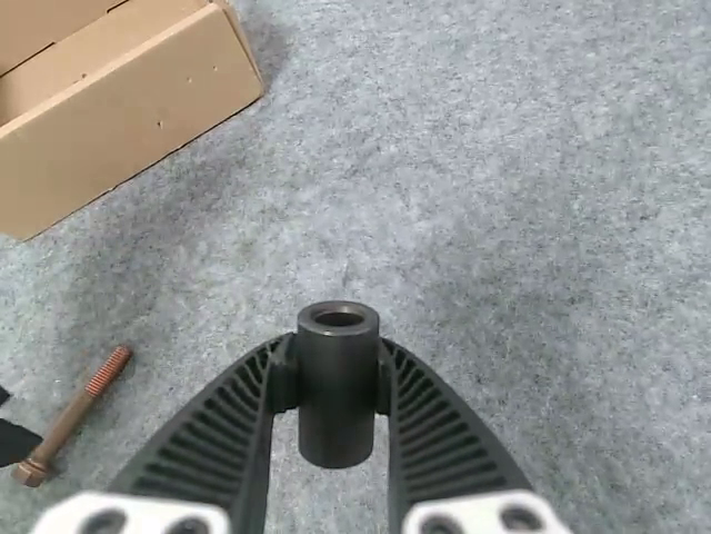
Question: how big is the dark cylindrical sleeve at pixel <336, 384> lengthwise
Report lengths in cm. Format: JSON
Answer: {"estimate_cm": 4.3}

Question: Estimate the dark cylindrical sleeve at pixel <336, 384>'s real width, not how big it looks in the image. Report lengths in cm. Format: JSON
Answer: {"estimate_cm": 1.9}

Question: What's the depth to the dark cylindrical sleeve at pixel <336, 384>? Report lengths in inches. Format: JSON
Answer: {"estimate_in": 4.7}

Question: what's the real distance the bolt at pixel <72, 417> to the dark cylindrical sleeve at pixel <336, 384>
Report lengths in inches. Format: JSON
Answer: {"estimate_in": 7.6}

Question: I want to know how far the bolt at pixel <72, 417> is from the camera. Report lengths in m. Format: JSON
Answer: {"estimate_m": 0.248}

